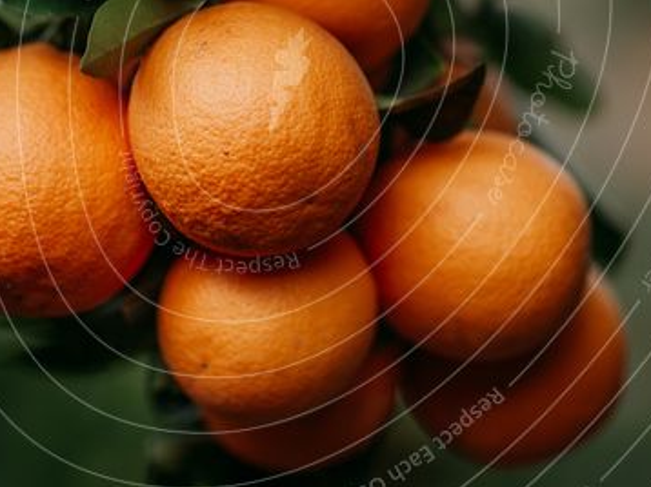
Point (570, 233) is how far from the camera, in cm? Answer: 66.1 centimetres
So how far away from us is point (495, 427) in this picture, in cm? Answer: 68.9 centimetres
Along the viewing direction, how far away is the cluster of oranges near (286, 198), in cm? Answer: 60.7 centimetres
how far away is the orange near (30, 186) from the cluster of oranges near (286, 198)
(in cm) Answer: 7.3 centimetres
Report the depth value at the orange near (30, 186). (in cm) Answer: 62.6 centimetres
